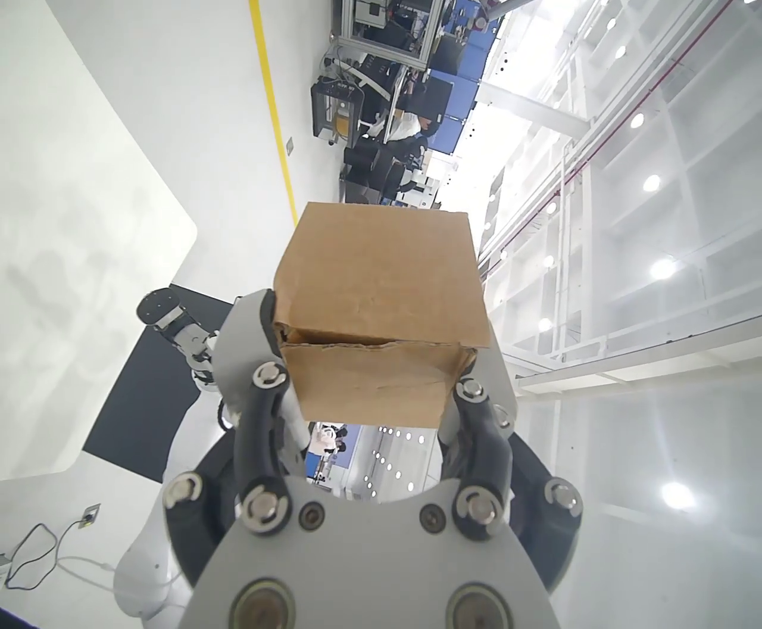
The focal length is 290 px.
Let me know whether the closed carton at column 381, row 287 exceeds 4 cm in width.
Yes
